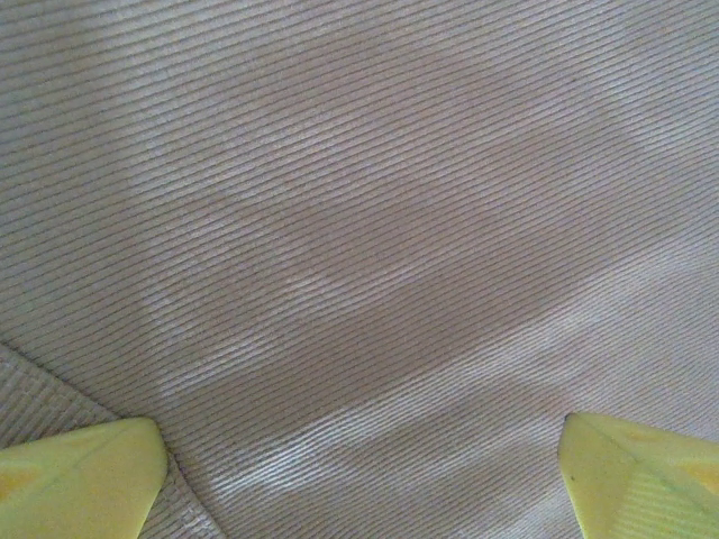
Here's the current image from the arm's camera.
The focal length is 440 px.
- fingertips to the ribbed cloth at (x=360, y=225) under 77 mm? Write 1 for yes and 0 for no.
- 1
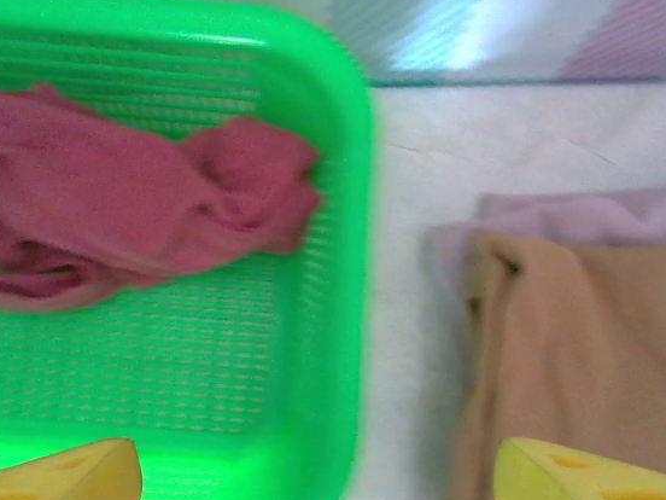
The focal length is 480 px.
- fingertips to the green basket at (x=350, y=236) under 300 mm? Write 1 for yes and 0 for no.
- 1
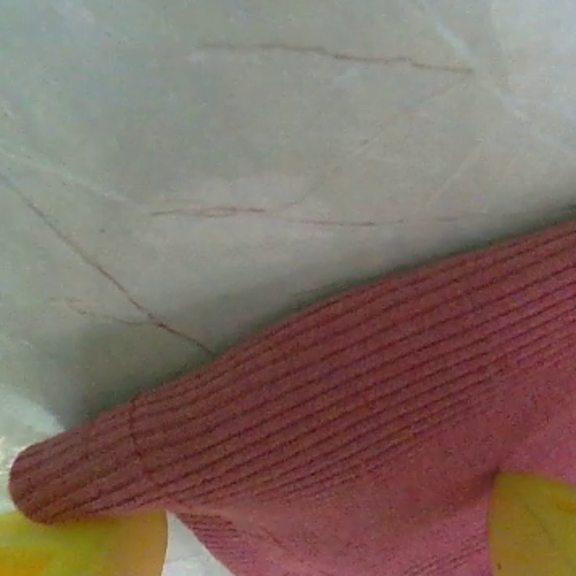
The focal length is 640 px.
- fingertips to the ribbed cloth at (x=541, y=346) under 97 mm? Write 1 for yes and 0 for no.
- 1
